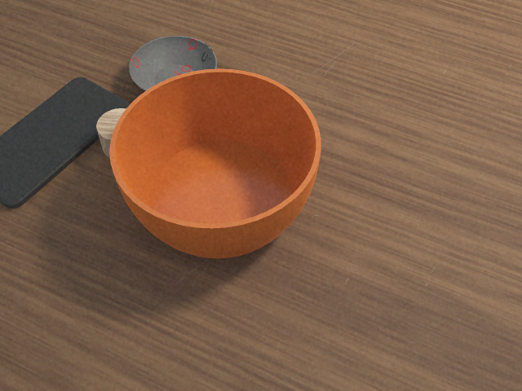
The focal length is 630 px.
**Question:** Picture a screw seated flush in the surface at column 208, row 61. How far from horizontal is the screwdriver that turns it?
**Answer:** Approximately 45 degrees.

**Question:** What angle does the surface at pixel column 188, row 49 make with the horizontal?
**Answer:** Approximately 43 degrees.

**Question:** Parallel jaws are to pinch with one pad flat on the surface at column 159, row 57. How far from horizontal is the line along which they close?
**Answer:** Approximately 53 degrees.

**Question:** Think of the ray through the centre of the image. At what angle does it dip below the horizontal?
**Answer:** Approximately 53 degrees.

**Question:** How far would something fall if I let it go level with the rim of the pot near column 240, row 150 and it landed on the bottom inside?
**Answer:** Approximately 67 mm.

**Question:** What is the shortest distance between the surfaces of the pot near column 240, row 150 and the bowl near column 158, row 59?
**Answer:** Approximately 33 mm.

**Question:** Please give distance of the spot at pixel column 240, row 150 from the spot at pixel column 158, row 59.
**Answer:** Approximately 140 mm.

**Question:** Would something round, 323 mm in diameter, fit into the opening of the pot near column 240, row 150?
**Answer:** No.

